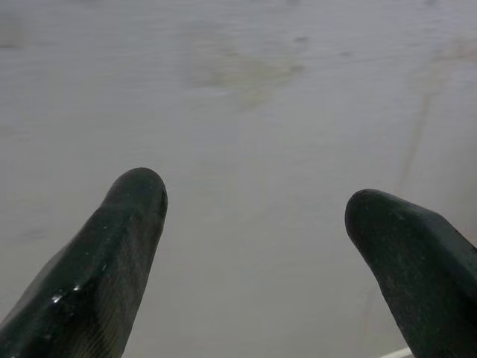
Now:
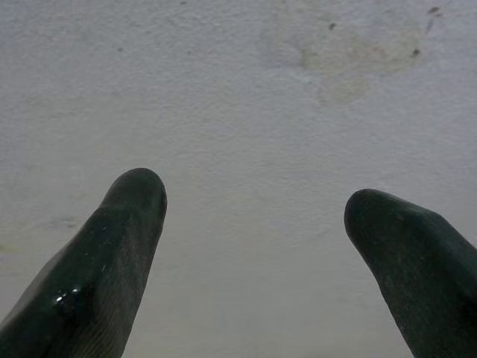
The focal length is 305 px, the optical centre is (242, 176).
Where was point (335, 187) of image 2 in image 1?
[263, 175]
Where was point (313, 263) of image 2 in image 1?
[261, 243]
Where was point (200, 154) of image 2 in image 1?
[150, 159]
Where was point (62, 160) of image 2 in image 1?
[39, 175]
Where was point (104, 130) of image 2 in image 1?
[72, 147]
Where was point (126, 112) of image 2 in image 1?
[88, 131]
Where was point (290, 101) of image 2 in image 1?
[212, 110]
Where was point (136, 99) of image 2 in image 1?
[95, 120]
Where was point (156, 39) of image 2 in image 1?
[105, 75]
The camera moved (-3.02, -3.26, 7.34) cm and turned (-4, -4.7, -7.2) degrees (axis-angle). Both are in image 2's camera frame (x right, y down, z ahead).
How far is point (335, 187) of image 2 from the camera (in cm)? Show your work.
Same point in image 1: (263, 175)
Lens distortion: small
Corrected for the turn = (263, 175) rotated by (4, 4.7, 7.2) degrees = (290, 158)
Shift in x = 290 - 335 = -45 px
Pixels from centre = 290 - 242 = 48 px
Depth = (focal length * move right - pixels from centre * move ahead) / shift = (305 * (-3.02) - 48 * 7.34) / (-45) = (-921.1 - 352.32) / (-45) = -1273.42 / (-45) = 28.3 cm
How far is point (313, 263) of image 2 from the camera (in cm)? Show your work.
Same point in image 1: (261, 243)
Lens distortion: small
Corrected for the turn = (261, 243) rotated by (4, 4.7, 7.2) degrees = (279, 225)
Shift in y = 225 - 263 = -38 px
Pixels from centre = 225 - 176 = 49 px
Depth = (focal length * move down - pixels from centre * move ahead) / shift = (305 * (-3.26) - 49 * 7.34) / (-38) = (-994.3 - 359.66) / (-38) = -1353.96 / (-38) = 35.6 cm
